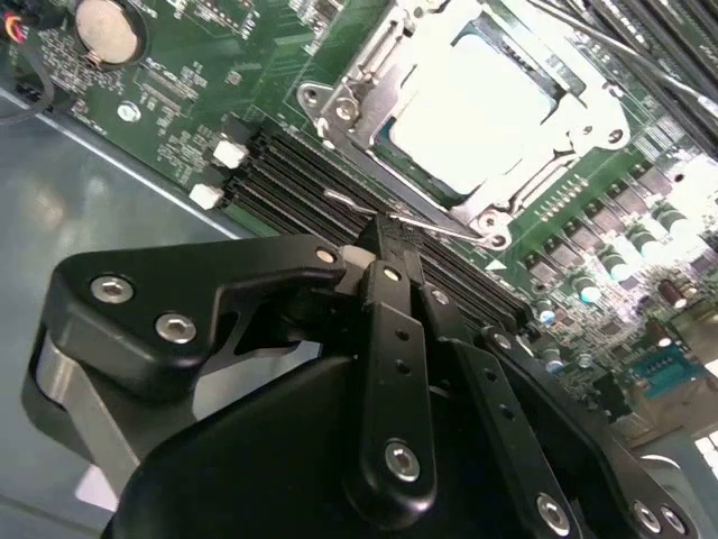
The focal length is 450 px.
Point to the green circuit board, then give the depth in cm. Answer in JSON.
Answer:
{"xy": [213, 67], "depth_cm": 15.5}

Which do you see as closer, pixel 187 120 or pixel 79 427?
pixel 79 427

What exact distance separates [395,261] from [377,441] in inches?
2.85

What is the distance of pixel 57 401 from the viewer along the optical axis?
7.4 centimetres

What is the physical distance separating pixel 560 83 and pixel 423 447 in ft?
0.431

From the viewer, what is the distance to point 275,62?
0.500 ft

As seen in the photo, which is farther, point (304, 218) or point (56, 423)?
point (304, 218)

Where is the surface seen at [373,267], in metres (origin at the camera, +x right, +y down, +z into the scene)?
(0.004, 0.000, 0.118)

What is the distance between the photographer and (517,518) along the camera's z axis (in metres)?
0.062

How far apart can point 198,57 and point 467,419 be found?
145 mm

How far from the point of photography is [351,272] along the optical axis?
121 millimetres

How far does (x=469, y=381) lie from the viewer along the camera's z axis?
89 mm

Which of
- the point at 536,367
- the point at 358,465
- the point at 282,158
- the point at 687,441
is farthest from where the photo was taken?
the point at 687,441

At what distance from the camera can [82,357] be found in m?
0.068

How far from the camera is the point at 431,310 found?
0.116 meters

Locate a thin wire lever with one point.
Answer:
(432, 227)

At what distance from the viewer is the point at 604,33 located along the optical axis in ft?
0.455

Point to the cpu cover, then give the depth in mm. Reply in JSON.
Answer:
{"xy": [370, 84], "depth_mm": 148}

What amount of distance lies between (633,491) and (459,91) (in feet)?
0.392

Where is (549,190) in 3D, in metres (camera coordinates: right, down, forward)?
(0.074, -0.030, 0.171)
